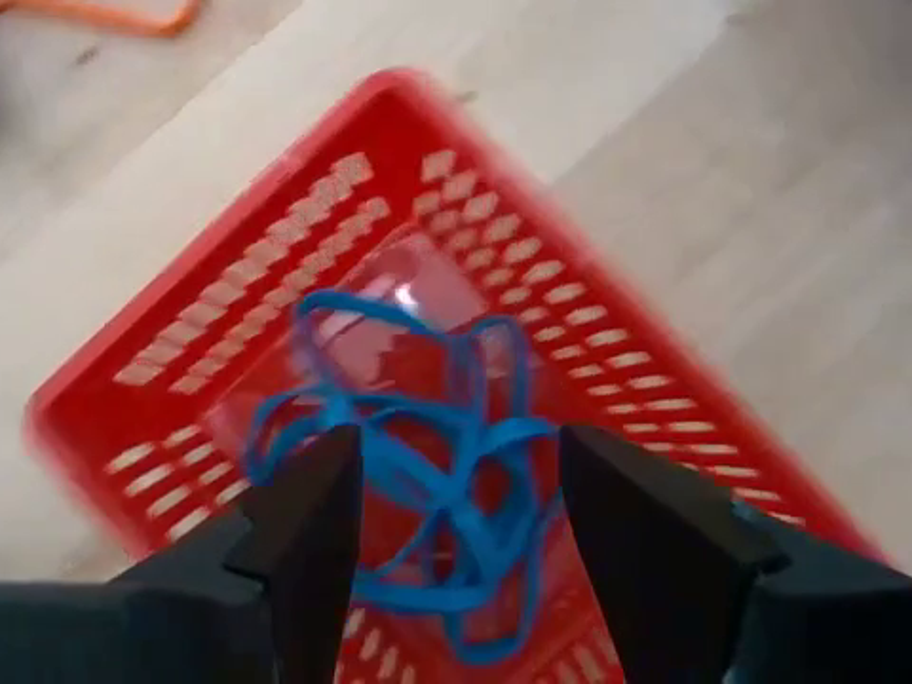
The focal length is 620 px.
Gripper aimed at the red basket located at 130,428, within 5 centimetres? (yes/no) no
Estimate how much forward motion is left before the fingertips draw level with the red basket located at 130,428. (in centimetres) 3.9 centimetres or so.
